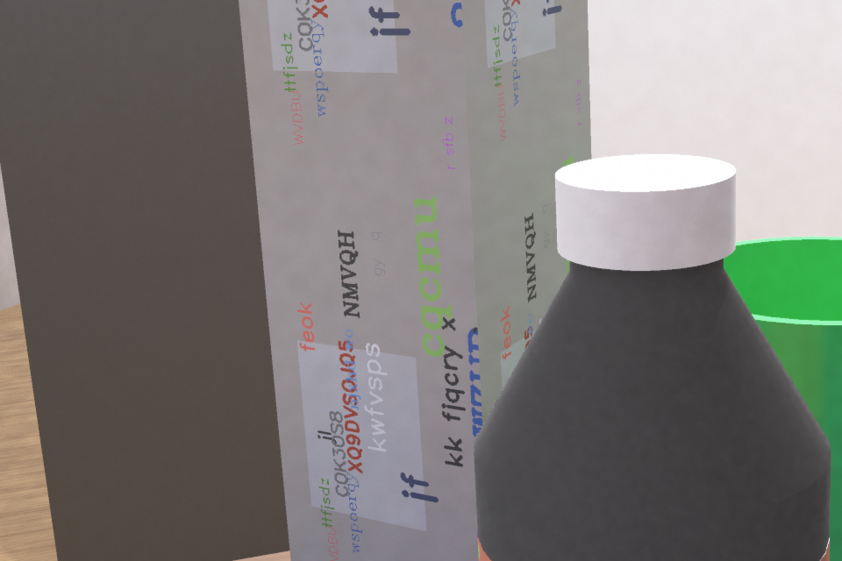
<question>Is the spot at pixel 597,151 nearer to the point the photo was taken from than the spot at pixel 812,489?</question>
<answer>No.</answer>
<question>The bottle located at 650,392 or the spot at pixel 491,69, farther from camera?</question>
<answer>spot at pixel 491,69</answer>
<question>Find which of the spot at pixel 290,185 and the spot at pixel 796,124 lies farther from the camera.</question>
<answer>spot at pixel 796,124</answer>
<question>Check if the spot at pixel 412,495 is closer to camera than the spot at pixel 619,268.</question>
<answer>No.</answer>
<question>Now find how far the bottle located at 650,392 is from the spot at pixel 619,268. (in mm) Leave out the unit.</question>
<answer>20</answer>
